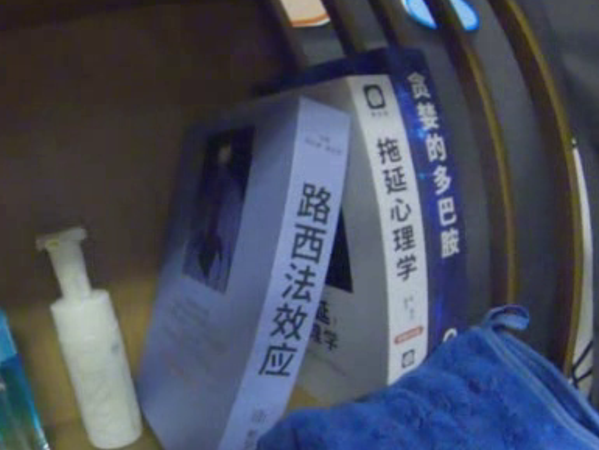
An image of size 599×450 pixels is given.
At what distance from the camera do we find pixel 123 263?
37.2cm

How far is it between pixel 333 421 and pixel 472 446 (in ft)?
0.249

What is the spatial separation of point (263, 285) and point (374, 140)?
0.106 meters

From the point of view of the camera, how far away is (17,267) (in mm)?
331

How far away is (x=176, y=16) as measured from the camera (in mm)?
386

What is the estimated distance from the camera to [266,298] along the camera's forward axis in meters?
0.246

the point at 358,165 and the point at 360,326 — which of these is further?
the point at 360,326

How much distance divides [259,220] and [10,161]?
199mm

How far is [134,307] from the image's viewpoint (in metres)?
0.377

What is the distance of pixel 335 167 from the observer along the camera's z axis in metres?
0.261

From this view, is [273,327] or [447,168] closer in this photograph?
[273,327]

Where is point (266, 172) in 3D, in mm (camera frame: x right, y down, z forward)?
(-16, -31, 267)

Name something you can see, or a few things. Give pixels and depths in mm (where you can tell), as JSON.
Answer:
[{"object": "clear blue bottle", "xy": [0, 391]}, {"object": "tall white pump bottle", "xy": [97, 355], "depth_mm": 305}]

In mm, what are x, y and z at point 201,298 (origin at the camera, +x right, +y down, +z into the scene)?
(-61, 52, 307)

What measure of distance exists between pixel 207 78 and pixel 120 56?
0.071 metres

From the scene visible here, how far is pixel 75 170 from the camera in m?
0.351

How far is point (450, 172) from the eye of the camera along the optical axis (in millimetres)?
295

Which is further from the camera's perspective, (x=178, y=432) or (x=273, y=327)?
(x=178, y=432)
